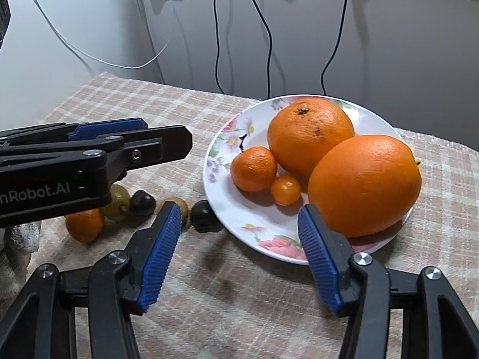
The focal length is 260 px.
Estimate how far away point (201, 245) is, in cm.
18.9
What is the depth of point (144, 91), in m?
0.379
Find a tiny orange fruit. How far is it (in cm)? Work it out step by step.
Position in the image: (286, 190)
Endpoints: (285, 175), (285, 207)
Span in the image = 207 - 175 = 32 px
Real span ~ 2.4 cm
Depth = focal length * real span / span in the image = 260 * 2.4 / 32 = 19.5 cm
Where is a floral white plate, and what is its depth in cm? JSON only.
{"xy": [223, 147], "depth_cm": 22.6}
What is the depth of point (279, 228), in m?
0.177
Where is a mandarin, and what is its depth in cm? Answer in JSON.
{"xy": [254, 168], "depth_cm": 18.8}
